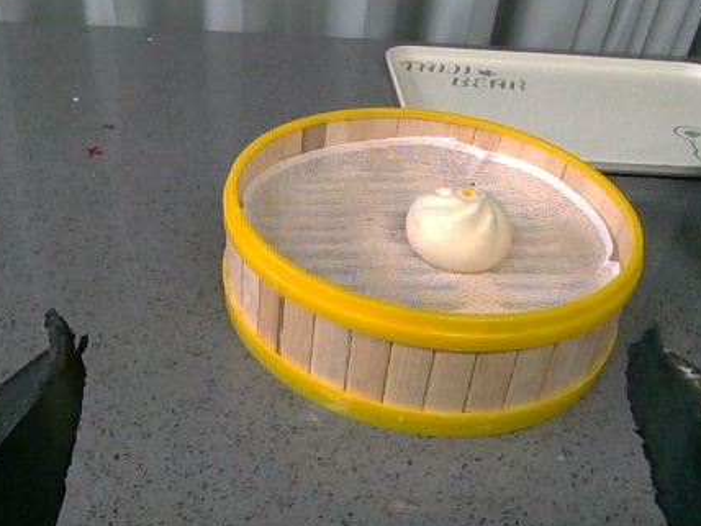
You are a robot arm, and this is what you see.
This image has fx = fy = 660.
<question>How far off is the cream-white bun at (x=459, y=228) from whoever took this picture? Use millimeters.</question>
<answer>~343 millimeters</answer>
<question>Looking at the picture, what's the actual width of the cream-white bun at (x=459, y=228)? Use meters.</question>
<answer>~0.056 meters</answer>
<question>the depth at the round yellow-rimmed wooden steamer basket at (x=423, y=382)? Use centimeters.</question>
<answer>~27.9 centimeters</answer>
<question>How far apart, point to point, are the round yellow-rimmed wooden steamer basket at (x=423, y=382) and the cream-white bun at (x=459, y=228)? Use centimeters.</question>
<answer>~9.7 centimeters</answer>
